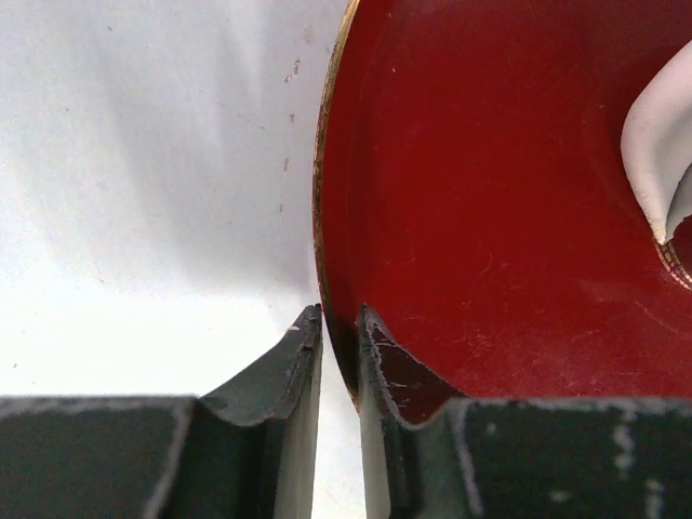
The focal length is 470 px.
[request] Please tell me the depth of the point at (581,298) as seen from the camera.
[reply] About 163 mm.
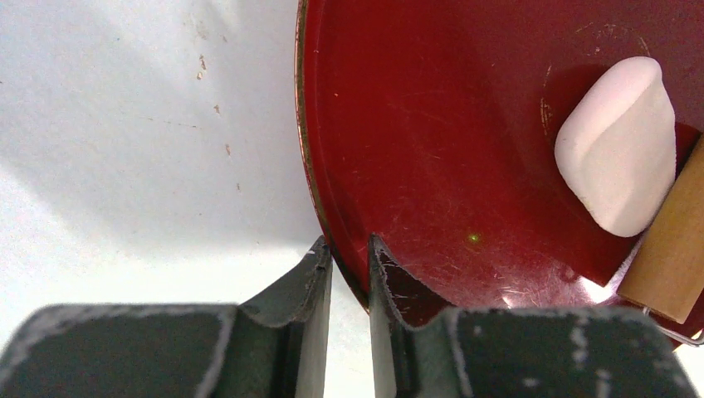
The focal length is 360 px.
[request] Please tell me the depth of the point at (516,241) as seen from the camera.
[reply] About 180 mm.
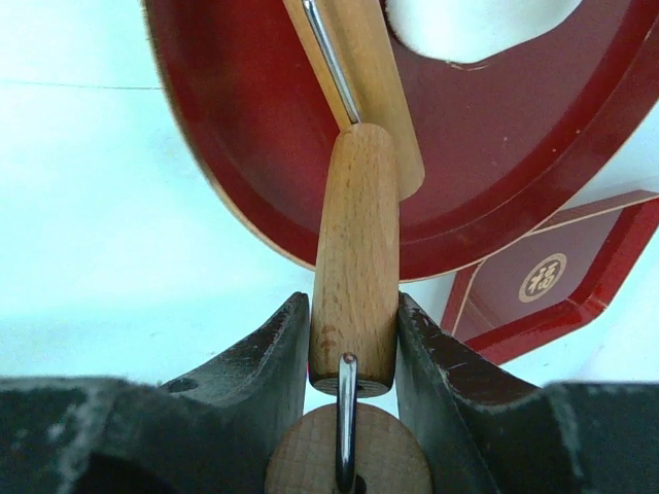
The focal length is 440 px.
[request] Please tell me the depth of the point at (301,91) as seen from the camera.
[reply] About 186 mm.
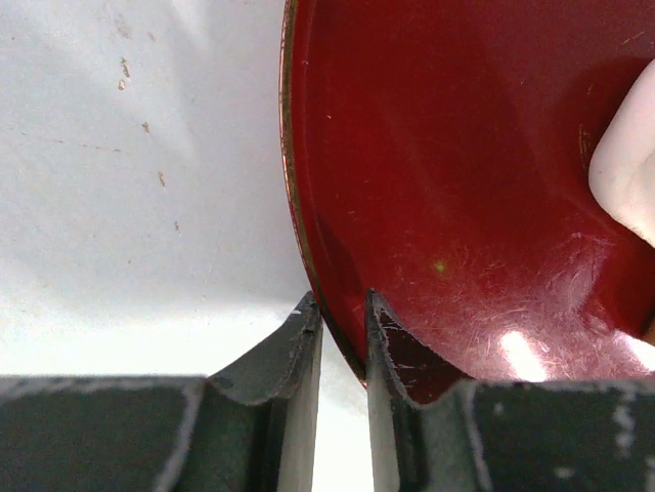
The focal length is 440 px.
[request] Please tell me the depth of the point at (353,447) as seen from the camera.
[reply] About 175 mm.
